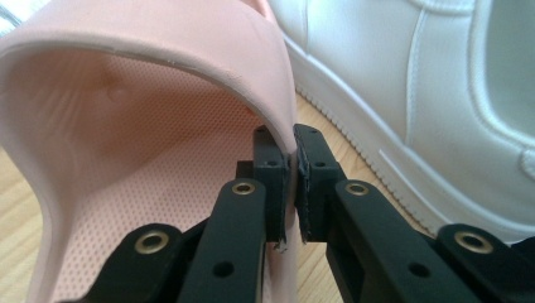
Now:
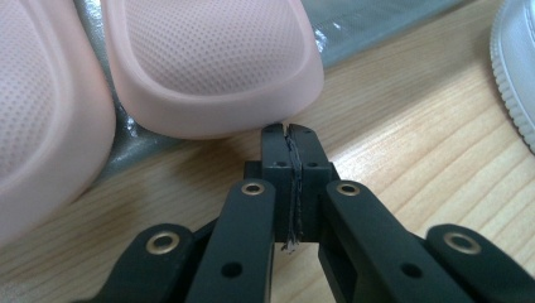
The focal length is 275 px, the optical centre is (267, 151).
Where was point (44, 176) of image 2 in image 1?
out of view
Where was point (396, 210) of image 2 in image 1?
hidden
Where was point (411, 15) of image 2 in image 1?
out of view
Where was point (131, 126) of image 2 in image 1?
out of view
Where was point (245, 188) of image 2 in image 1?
on the gripper
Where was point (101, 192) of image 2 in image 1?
out of view
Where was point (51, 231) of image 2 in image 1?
out of view
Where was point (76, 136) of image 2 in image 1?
out of view
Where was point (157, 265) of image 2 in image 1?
on the gripper
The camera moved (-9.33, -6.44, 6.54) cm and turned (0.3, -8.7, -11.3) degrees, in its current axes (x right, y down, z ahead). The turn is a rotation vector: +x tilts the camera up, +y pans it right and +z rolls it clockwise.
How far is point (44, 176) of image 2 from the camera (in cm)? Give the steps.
In image 1: out of view, so can't triangulate
Depth by eye ≈ 8.2 cm
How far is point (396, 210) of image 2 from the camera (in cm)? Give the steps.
In image 1: hidden, so can't triangulate
Depth by eye ≈ 12.1 cm
